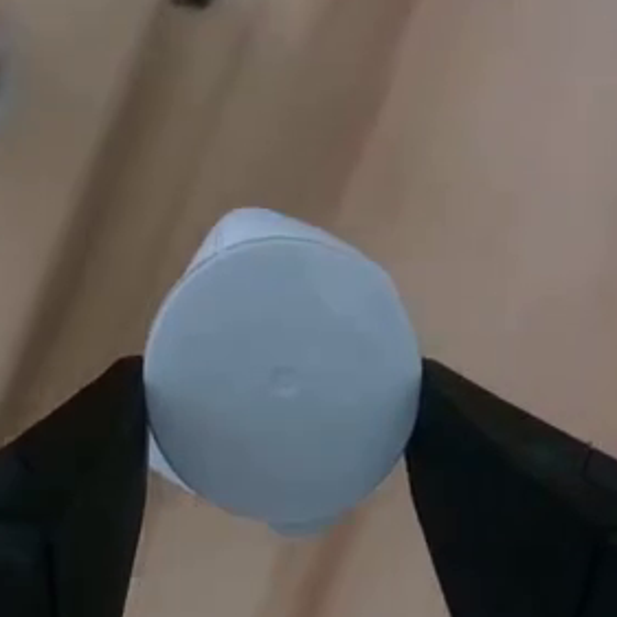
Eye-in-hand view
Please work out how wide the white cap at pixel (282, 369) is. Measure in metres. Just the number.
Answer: 0.037
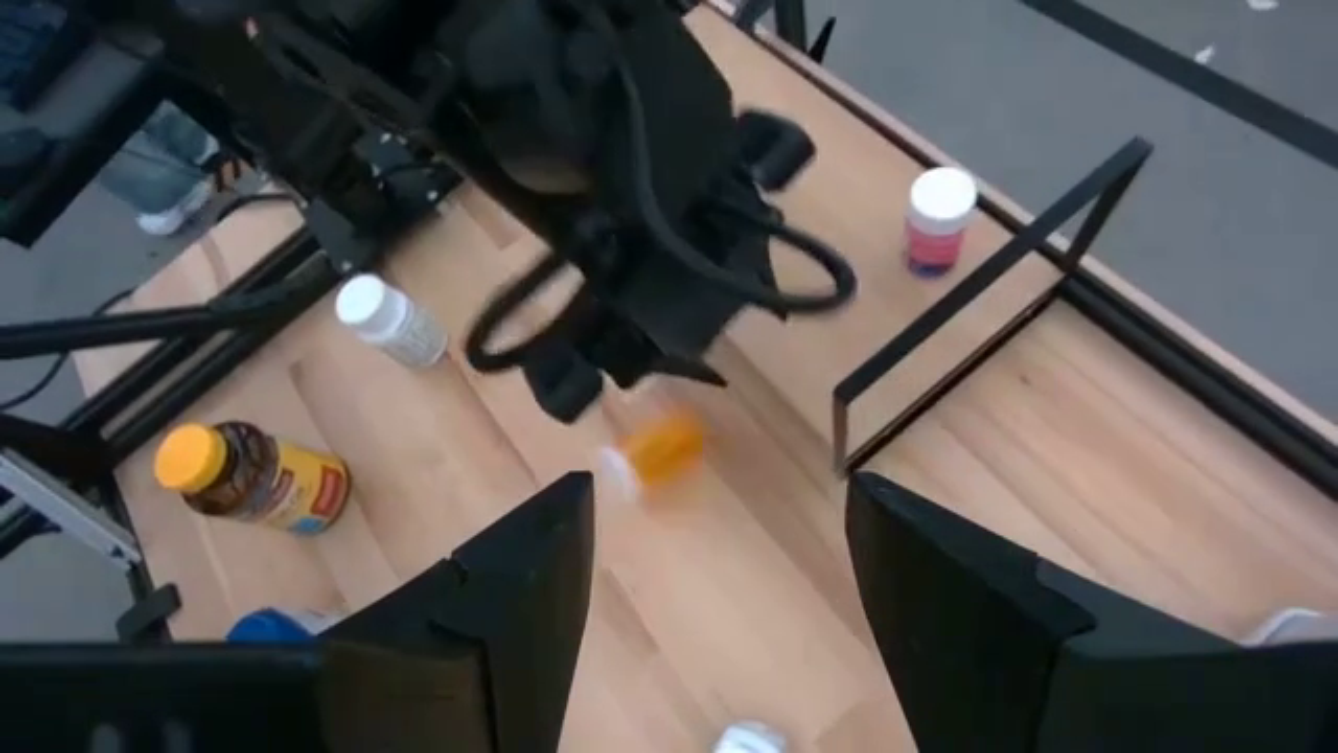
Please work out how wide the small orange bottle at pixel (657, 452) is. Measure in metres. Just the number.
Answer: 0.044
